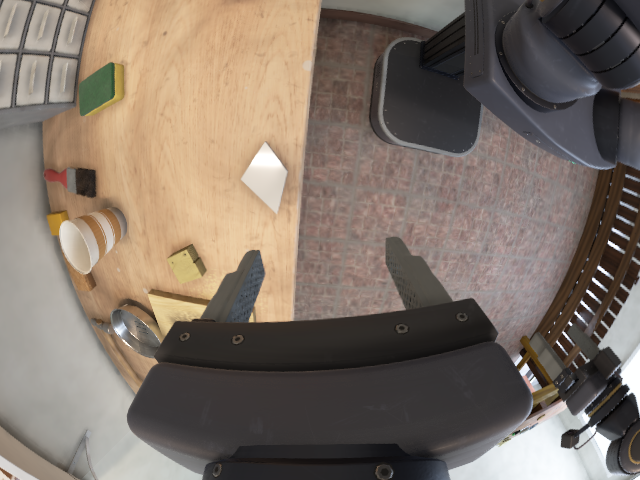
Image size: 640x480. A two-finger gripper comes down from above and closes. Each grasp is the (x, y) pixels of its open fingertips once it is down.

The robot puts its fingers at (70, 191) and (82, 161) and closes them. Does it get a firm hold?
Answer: Yes

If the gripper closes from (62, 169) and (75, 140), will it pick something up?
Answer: No

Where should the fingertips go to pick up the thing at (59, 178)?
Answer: [[82, 162], [83, 197]]

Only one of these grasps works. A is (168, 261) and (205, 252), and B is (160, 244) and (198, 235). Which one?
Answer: A

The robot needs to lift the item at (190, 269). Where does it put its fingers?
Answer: [[176, 242], [194, 282]]

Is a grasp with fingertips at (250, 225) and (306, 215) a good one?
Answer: No

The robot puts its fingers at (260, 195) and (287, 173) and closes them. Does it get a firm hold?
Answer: No

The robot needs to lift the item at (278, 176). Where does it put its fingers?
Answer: [[251, 199], [291, 157]]

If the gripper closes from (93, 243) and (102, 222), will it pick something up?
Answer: Yes

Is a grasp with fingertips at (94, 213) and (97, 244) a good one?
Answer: No

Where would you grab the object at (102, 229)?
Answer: [[82, 211], [104, 262]]

